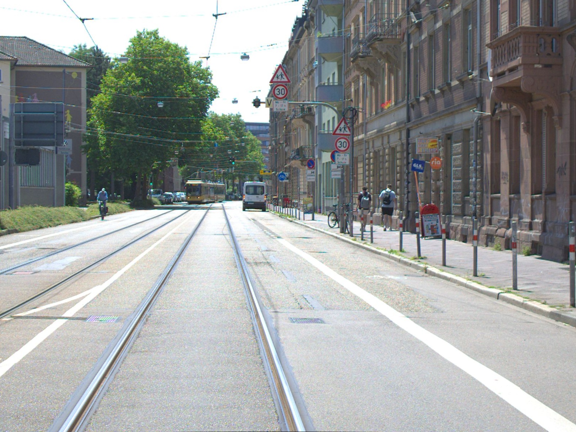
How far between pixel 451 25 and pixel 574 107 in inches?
586

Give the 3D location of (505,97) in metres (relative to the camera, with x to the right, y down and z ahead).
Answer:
(5.07, -2.75, 28.83)

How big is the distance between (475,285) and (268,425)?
1360cm

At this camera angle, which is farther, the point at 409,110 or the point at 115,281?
the point at 409,110

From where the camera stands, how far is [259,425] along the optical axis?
8113 mm

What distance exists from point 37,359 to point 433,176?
33.4 m

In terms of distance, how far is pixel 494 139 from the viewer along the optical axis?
111 feet

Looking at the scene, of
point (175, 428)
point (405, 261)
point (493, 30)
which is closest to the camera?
point (175, 428)

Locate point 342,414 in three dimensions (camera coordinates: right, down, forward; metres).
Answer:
(0.38, 1.38, 8.64)

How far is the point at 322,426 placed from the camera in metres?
8.10

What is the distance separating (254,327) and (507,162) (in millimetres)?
20009

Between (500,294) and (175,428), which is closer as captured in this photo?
(175,428)

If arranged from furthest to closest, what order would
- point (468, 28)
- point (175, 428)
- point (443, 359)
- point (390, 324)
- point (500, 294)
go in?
point (468, 28), point (500, 294), point (390, 324), point (443, 359), point (175, 428)

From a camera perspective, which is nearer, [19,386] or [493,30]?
[19,386]

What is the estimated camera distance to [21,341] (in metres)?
12.4

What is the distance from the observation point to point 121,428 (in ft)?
26.1

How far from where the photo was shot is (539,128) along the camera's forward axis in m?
28.7

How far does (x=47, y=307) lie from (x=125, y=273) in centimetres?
640

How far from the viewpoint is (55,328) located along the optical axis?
537 inches

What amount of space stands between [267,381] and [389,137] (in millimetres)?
45931

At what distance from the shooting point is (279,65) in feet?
153

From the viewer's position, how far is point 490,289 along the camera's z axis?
2020 cm

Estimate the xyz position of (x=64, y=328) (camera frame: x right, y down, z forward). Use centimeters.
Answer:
(-248, 123, 1364)
